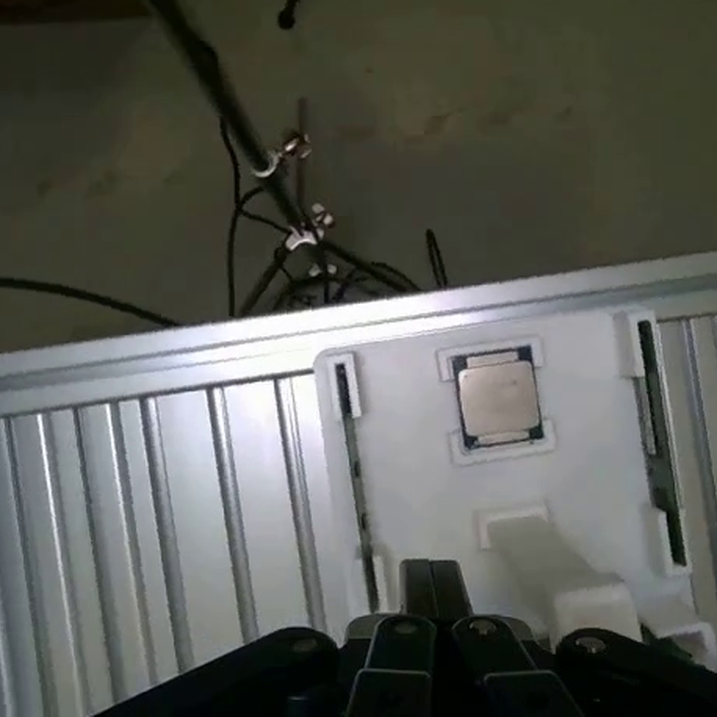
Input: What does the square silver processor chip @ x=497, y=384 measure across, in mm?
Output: About 44 millimetres
